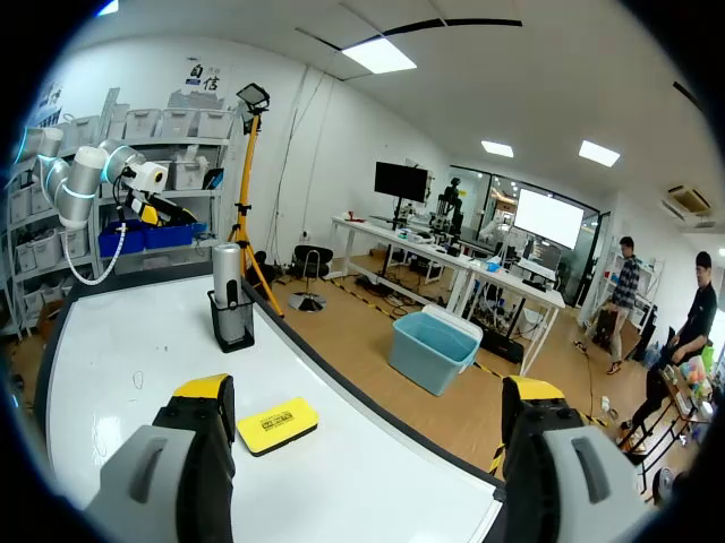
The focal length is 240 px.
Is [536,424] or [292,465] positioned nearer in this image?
[536,424]

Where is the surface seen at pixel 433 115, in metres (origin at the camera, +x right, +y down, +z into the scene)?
(1.084, -2.700, 3.228)

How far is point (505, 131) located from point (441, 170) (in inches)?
87.89

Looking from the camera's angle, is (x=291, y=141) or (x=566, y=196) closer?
(x=291, y=141)

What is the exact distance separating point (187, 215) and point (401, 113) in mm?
4186

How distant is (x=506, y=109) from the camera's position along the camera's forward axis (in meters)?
2.17

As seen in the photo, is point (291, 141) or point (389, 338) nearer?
point (389, 338)

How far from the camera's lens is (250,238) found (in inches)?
96.26

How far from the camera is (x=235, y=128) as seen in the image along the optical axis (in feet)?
5.75

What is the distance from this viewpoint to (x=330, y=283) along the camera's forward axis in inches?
108.10

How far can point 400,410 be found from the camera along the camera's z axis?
1.23 meters

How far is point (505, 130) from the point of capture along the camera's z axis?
279.6cm

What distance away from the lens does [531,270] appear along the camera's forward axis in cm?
154.3

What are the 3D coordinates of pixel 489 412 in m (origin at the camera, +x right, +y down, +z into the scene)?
(0.798, 0.891, 1.238)

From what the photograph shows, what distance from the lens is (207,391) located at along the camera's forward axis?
6.8 cm

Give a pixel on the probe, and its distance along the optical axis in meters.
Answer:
(230, 289), 0.368 meters

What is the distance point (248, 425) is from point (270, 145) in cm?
272.1

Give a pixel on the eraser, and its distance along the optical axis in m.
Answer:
(276, 425), 0.246 m

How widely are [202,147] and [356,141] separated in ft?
7.29
